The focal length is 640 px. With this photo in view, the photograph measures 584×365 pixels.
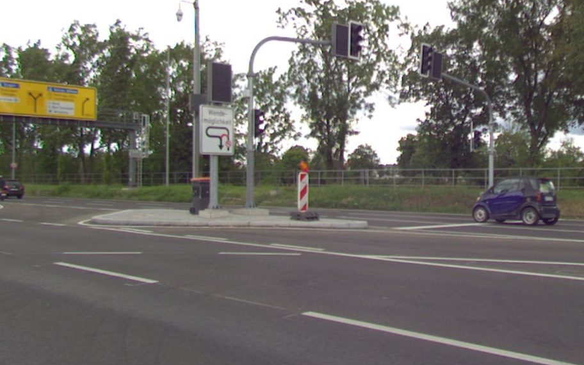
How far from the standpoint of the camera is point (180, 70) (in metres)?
60.0

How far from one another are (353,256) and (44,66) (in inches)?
2746

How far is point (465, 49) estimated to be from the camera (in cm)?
3656

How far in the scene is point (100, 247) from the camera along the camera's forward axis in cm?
1339

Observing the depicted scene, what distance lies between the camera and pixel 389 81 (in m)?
46.6

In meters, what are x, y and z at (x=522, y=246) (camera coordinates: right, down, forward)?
(4.54, 1.23, 12.16)

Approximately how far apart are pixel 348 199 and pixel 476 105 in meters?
11.7

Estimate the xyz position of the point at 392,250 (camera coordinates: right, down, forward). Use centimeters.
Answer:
(182, 119, 1144)

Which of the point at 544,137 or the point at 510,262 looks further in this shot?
the point at 544,137

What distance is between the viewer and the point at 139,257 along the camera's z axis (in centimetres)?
1149

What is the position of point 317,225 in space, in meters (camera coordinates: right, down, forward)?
(0.69, 1.08, 16.69)

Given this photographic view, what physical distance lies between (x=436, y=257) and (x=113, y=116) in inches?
2071

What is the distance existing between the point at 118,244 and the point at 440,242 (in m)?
6.73

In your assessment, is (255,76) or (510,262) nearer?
(510,262)

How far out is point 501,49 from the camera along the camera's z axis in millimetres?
31847

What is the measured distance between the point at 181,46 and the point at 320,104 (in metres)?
22.2

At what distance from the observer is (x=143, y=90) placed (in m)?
61.1

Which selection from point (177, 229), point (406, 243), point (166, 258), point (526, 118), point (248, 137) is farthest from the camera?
point (526, 118)

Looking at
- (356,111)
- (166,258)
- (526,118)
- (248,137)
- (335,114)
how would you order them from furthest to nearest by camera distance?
(356,111), (335,114), (526,118), (248,137), (166,258)

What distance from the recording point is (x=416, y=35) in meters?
38.7

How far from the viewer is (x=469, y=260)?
979 centimetres

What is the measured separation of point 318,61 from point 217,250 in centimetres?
3928

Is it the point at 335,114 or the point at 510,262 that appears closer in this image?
the point at 510,262
